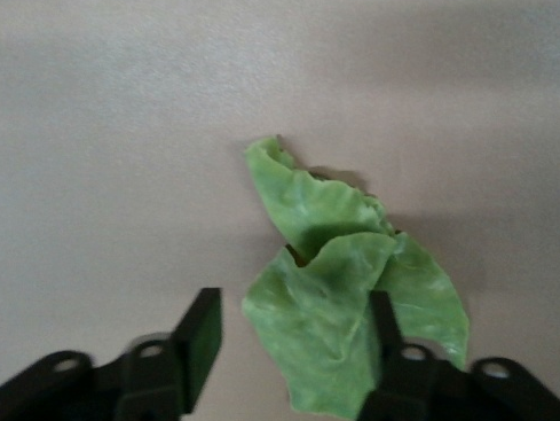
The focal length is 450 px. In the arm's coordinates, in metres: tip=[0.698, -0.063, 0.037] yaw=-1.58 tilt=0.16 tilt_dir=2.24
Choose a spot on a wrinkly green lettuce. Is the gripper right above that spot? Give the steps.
Wrinkly green lettuce: pixel (309, 316)
Going straight down, the gripper lands at: (297, 317)
Error right in the image ≈ 0.005 m
Error up in the image ≈ 0.001 m
Image right, in the arm's axes = (cos(yaw), sin(yaw)) = (cos(-1.58), sin(-1.58)) = (-0.009, -1.000)
Image up, in the arm's axes = (-sin(yaw), cos(yaw)) = (1.000, -0.009)
Move = error right × image right + error up × image up = 0.005 × (-0.009, -1.000) + 0.001 × (1.000, -0.009) = (0.001, -0.005) m
New position = tip + move = (0.698, -0.063) + (0.001, -0.005) = (0.699, -0.068) m
Distance to move = √(0.001² + (-0.005)²) = 0.005 m
Lined up (within 0.02 m)? 0.005 < 0.02, so yes
